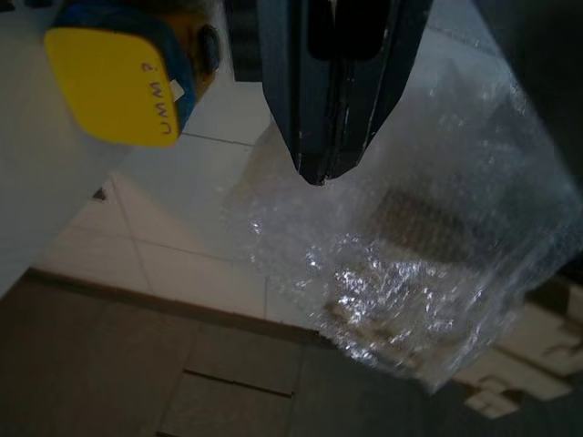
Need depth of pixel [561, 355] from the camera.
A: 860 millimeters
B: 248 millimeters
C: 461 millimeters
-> C
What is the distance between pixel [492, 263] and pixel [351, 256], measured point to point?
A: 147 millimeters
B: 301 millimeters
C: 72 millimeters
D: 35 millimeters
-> A
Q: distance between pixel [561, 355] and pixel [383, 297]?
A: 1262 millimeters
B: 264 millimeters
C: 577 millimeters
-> B
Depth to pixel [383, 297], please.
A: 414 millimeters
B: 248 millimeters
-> A
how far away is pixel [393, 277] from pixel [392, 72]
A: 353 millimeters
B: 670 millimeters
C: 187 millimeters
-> A
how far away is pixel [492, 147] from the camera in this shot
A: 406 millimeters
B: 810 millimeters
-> A
